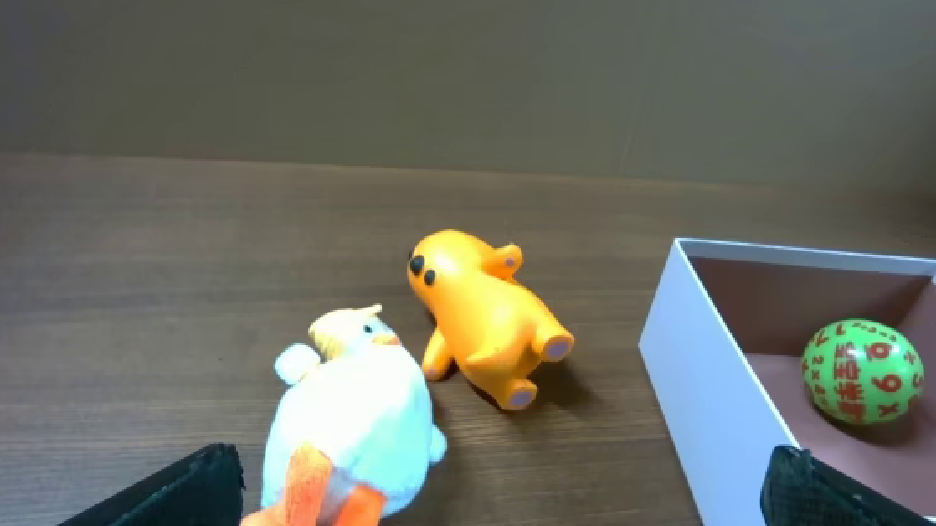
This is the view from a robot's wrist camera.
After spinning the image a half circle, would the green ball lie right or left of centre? left
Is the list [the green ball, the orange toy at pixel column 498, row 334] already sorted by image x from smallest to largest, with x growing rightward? no
